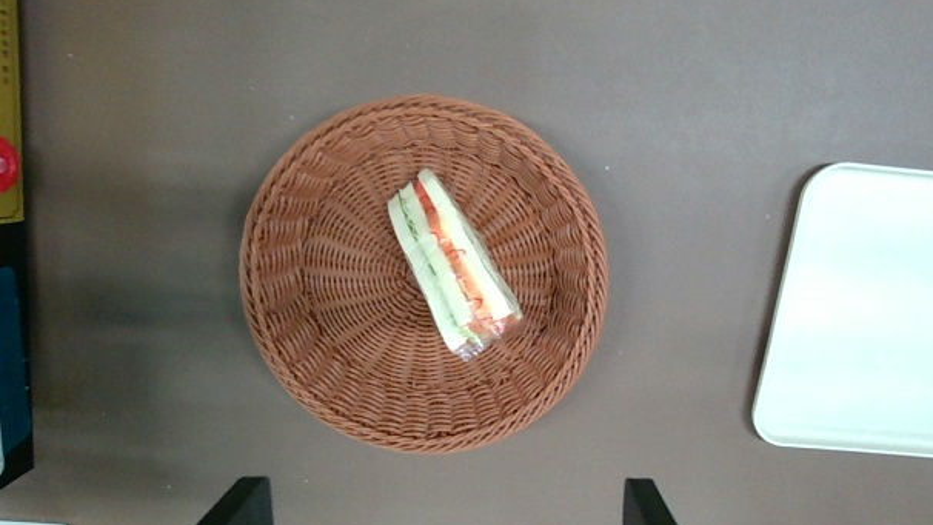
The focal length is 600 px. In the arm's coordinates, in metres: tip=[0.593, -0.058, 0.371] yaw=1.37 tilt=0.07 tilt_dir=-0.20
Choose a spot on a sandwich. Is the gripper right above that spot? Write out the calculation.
Sandwich: at (451, 264)
Where the gripper would land: (477, 281)
Offset right in the image ≈ -0.018 m
Offset up in the image ≈ 0.011 m
Image right, in the arm's axes = (cos(yaw), sin(yaw)) = (cos(1.37), sin(1.37)) = (0.199, 0.980)
Image up, in the arm's axes = (-sin(yaw), cos(yaw)) = (-0.980, 0.199)
Move = offset right · image right + offset up · image up = -0.018 · (0.199, 0.980) + 0.011 · (-0.980, 0.199) = (-0.014, -0.015) m
New position = tip + move = (0.593, -0.058) + (-0.014, -0.015) = (0.579, -0.073) m
Distance to move = √((-0.014)² + (-0.015)²) = 0.021 m
Lined up (within 0.02 m)? 0.021 ≥ 0.02, so no
